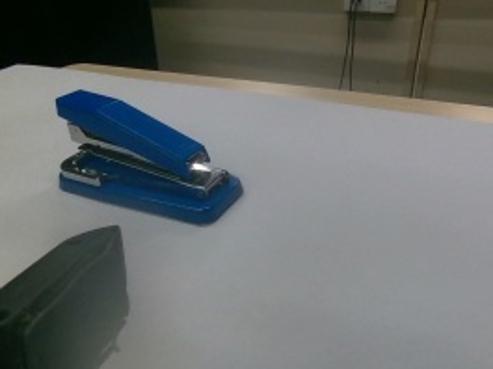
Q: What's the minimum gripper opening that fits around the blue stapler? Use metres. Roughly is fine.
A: Approximately 0.06 m
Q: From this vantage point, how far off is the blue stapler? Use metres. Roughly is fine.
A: Approximately 0.27 m
